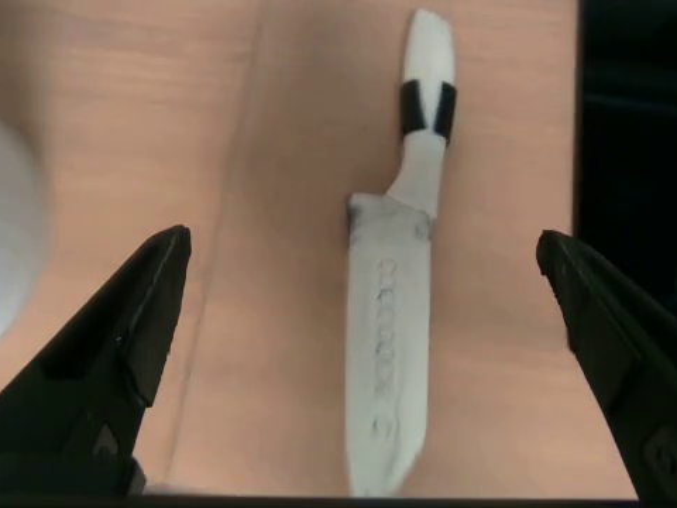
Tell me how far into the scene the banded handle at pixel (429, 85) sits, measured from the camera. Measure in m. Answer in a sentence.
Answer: The camera sees the banded handle at pixel (429, 85) at a depth of 0.274 meters.
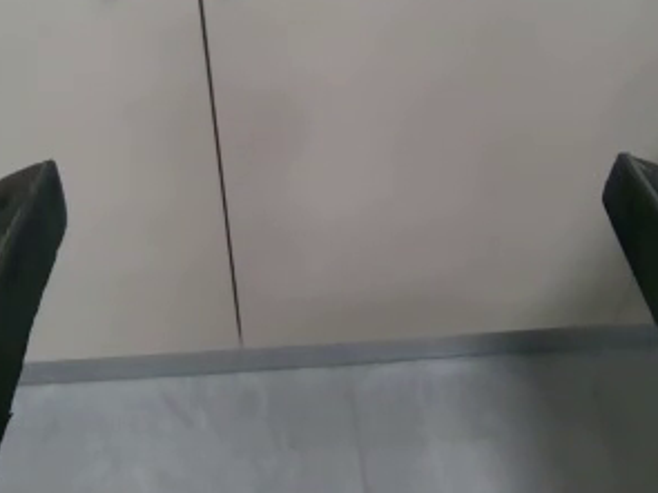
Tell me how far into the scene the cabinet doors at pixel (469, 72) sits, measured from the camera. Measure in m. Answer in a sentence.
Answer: The camera sees the cabinet doors at pixel (469, 72) at a depth of 0.575 meters.
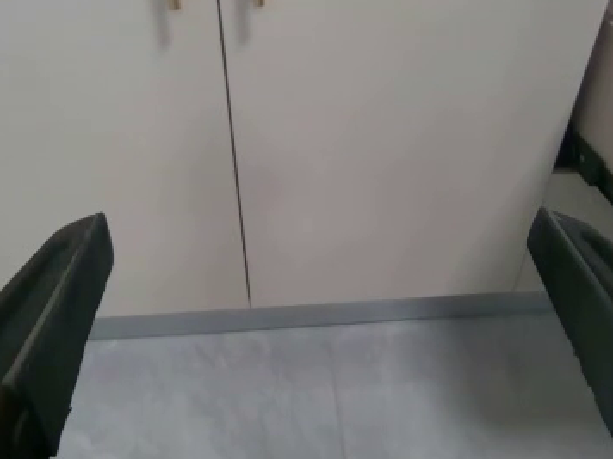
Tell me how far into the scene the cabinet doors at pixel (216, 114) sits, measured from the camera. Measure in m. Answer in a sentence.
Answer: The camera sees the cabinet doors at pixel (216, 114) at a depth of 0.651 meters.
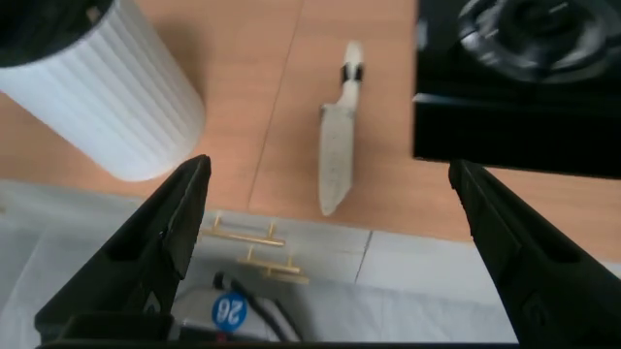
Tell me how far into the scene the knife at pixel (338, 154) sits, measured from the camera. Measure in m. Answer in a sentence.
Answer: The camera sees the knife at pixel (338, 154) at a depth of 0.419 meters.
